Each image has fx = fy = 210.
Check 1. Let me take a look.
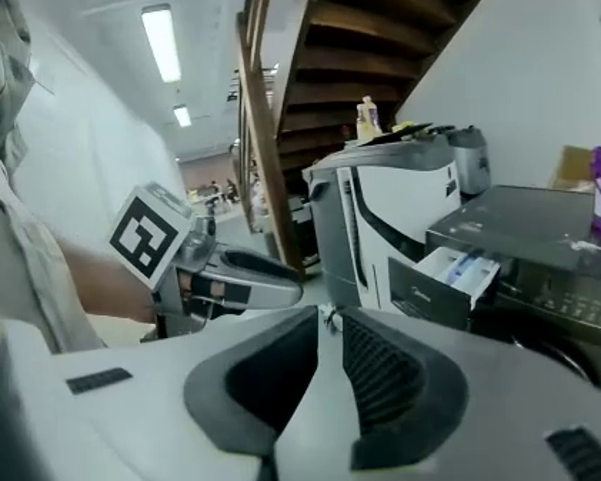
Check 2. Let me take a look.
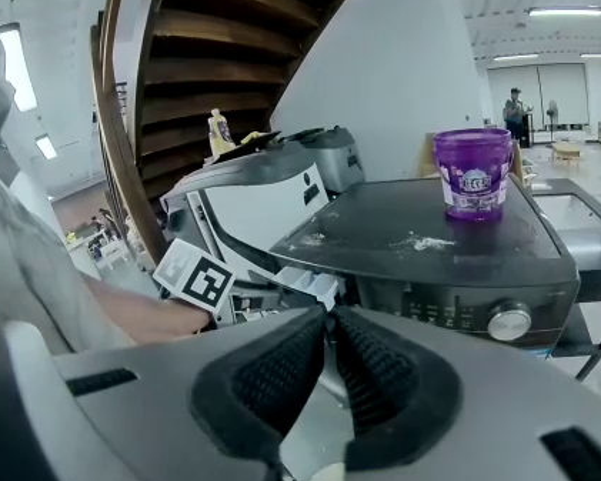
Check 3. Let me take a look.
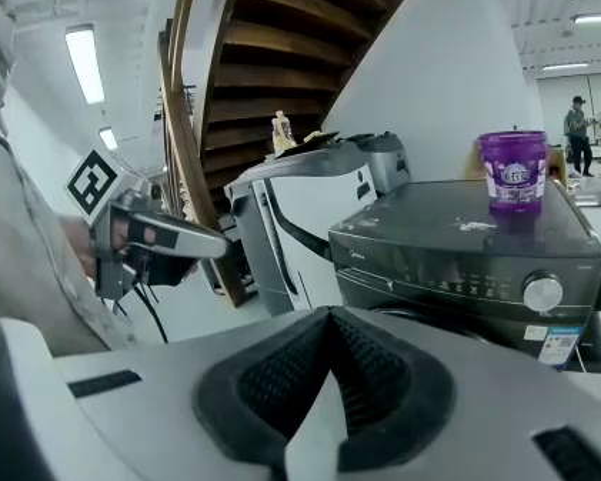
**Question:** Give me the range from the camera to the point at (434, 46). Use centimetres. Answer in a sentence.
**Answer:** The point at (434, 46) appears at a camera distance of 101.7 centimetres.

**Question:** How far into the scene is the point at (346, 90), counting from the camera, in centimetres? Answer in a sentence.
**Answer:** From where the picture was taken, the point at (346, 90) is about 173.8 centimetres away.

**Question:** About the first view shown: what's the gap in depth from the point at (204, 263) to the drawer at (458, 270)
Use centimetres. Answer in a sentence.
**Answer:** From the camera, the drawer at (458, 270) is more distant than the point at (204, 263) by 21.4 centimetres.

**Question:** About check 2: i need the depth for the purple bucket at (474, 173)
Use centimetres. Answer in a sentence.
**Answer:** The z-distance from the camera to the purple bucket at (474, 173) is 31.6 centimetres.

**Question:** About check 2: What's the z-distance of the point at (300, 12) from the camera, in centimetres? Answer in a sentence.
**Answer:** The point at (300, 12) lies at roughly 104.6 centimetres from the camera.

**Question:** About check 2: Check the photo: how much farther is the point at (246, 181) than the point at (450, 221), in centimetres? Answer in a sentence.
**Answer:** The additional distance from the camera to the point at (246, 181), beyond the point at (450, 221), is 31.8 centimetres.

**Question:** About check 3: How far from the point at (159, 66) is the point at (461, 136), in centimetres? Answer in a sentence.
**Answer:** The segment joining the point at (461, 136) and the point at (159, 66) has a length of 250.5 centimetres.

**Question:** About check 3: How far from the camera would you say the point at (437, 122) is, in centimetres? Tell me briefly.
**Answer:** The point at (437, 122) is at a depth of 129.2 centimetres.

